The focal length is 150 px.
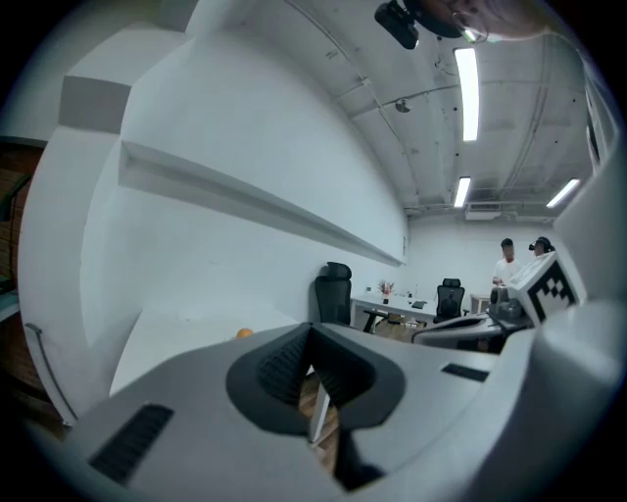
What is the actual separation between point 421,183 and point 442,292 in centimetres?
248.0

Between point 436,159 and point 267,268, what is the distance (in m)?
3.409

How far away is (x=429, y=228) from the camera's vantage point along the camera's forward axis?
12.819 ft

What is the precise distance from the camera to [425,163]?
223.7 cm

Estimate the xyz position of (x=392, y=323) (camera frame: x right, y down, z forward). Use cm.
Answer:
(172.8, 158.0, 284.8)

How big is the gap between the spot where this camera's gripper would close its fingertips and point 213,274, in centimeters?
81.2

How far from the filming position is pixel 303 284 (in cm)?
118.3

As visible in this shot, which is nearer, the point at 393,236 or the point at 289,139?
the point at 289,139

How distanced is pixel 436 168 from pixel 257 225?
3.531 m

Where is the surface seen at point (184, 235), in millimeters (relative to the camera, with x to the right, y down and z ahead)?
(-640, -78, 594)

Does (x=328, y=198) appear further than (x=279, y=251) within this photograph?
Yes

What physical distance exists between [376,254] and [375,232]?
56.3 centimetres

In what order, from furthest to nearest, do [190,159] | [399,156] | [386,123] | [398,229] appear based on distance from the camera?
[398,229]
[399,156]
[386,123]
[190,159]

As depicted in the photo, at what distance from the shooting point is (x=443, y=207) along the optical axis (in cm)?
331.9

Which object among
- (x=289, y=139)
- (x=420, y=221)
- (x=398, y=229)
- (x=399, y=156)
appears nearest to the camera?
(x=289, y=139)

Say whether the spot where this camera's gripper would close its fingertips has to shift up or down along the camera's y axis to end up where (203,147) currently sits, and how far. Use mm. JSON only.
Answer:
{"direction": "up", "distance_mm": 530}

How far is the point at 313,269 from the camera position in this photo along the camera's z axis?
126.6 centimetres

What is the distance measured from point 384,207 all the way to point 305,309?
211.4 cm

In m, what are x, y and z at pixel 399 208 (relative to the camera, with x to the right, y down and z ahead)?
(2.122, -1.074, 3.303)

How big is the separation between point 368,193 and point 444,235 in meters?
3.648

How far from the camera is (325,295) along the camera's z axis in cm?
122.8

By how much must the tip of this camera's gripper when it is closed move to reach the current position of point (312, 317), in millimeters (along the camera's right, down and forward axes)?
(-24, 538, 1152)

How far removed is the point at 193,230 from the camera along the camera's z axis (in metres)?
0.625

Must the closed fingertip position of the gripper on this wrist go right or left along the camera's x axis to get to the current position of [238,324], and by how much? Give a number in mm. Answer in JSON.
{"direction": "left", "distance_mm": 382}

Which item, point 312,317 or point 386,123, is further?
point 386,123

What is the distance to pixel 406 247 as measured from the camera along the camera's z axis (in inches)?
154.24

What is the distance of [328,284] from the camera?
1.281 m
